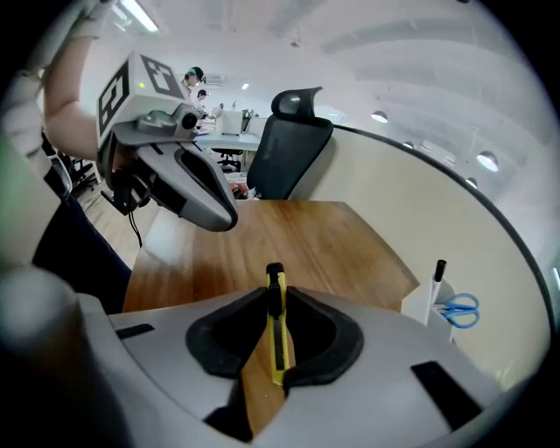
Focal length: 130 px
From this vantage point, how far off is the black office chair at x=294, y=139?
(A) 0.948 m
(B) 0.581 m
B
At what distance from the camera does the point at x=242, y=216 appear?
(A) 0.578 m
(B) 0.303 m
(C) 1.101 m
B
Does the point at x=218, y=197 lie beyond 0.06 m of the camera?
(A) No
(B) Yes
B
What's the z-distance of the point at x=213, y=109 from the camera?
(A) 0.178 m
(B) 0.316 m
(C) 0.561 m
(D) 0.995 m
D
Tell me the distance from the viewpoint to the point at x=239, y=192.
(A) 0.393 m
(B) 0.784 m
B
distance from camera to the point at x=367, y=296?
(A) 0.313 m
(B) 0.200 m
B
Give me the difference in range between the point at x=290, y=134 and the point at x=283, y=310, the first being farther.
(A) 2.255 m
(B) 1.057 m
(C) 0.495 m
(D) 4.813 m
C
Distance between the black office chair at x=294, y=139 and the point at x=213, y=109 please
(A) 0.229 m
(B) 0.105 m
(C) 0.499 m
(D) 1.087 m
D
